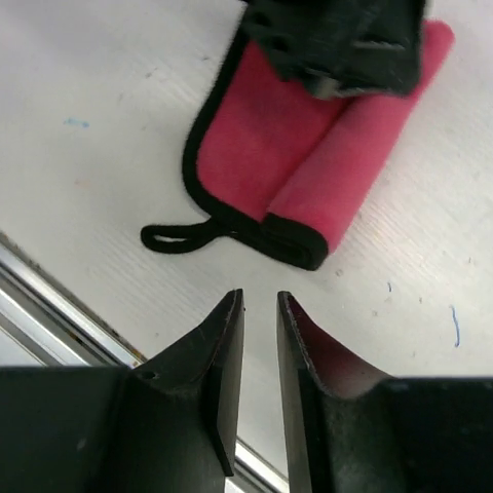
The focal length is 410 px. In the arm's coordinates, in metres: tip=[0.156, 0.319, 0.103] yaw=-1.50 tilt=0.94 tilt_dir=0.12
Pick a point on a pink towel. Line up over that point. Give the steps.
Pink towel: at (282, 163)
Where the gripper would land: (272, 291)
Offset right in the image ≈ 0.007 m
Offset up in the image ≈ 0.072 m
Image right, in the arm's axes = (cos(yaw), sin(yaw)) = (cos(-1.50), sin(-1.50)) = (0.071, -0.997)
Image up, in the arm's axes = (-sin(yaw), cos(yaw)) = (0.997, 0.071)
Move = offset right × image right + offset up × image up = 0.007 × (0.071, -0.997) + 0.072 × (0.997, 0.071) = (0.072, -0.002) m
Goal = tip + move = (0.156, 0.319) + (0.072, -0.002) = (0.228, 0.317) m
Distance to move = √(0.072² + (-0.002)²) = 0.072 m
Lined up before moving (within 0.02 m)? 0.072 ≥ 0.02, so no
